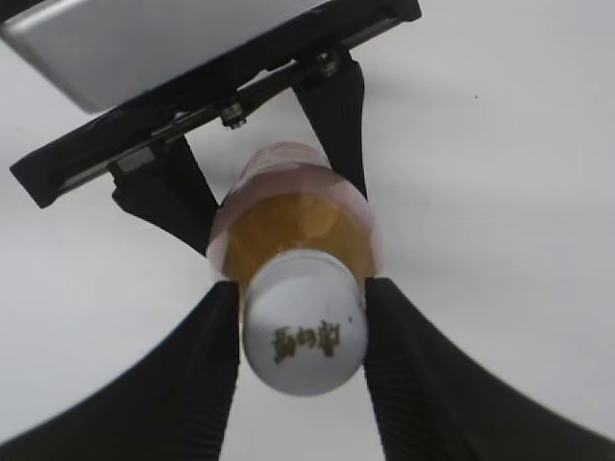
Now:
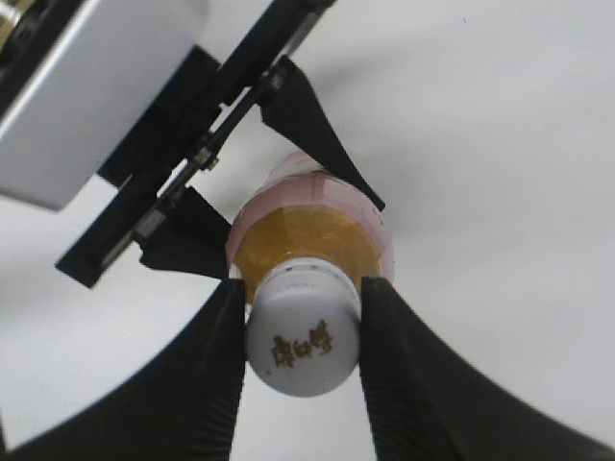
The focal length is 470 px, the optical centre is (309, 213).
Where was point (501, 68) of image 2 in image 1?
[501, 143]
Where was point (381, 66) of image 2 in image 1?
[398, 97]
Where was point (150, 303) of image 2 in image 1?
[78, 242]
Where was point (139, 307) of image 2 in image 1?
[64, 243]
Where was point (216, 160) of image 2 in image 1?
[243, 122]
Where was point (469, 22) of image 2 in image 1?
[489, 90]
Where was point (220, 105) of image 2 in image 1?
[263, 69]
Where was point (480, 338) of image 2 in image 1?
hidden
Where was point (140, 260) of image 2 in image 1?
[112, 196]
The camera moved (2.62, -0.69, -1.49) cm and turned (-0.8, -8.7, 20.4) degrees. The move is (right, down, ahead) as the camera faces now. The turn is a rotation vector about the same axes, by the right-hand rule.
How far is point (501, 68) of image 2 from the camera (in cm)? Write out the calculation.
Same point in image 1: (501, 143)
Lens distortion: small
With the camera's turn undone = (501, 143) rotated by (0.8, 8.7, -20.4) degrees = (548, 50)
Shift in x = 548 − 501 = 47 px
Pixels from centre = 548 − 309 = 239 px
Depth = (focal length × move right − pixels from centre × move ahead) / shift = (470 × 2.62 − 239 × (-1.49)) / 47 = (1231.4 − (-356.11)) / 47 = 1587.51 / 47 = 33.8 cm
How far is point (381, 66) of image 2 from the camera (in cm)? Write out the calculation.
Same point in image 1: (398, 97)
Lens distortion: small
With the camera's turn undone = (398, 97) rotated by (0.8, 8.7, -20.4) degrees = (424, 48)
Shift in x = 424 − 381 = 43 px
Pixels from centre = 424 − 309 = 115 px
Depth = (focal length × move right − pixels from centre × move ahead) / shift = (470 × 2.62 − 115 × (-1.49)) / 43 = (1231.4 − (-171.35)) / 43 = 1402.75 / 43 = 32.6 cm
